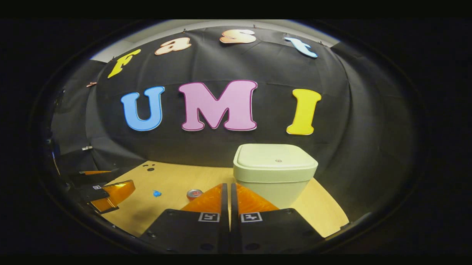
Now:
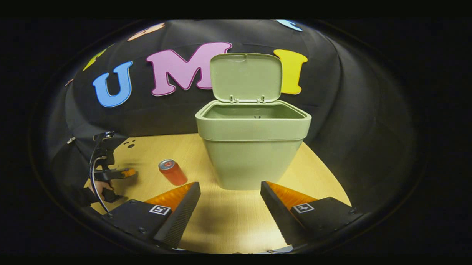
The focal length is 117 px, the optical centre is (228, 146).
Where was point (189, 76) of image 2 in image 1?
[218, 116]
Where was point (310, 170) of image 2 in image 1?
[317, 201]
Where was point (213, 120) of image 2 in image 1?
[249, 168]
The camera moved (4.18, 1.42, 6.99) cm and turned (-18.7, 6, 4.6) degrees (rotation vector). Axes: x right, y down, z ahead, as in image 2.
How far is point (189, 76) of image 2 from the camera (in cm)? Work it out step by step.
Same point in image 1: (218, 116)
Lens distortion: too large to triangulate
Estimated depth ≈ 38.1 cm
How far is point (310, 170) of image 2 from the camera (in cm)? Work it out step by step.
Same point in image 1: (317, 201)
Lens distortion: too large to triangulate
Estimated depth ≈ 37.4 cm
